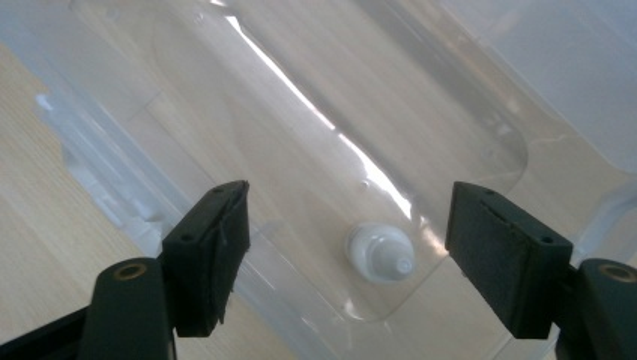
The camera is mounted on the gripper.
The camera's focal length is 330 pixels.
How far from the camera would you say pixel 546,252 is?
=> 6.7 centimeters
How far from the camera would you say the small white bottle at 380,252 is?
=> 21.5 centimeters
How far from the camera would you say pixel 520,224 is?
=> 7.5 centimeters
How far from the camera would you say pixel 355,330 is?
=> 21.4 centimeters
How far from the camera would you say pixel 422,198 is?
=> 22.2 centimeters
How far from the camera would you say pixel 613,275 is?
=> 6.4 centimeters
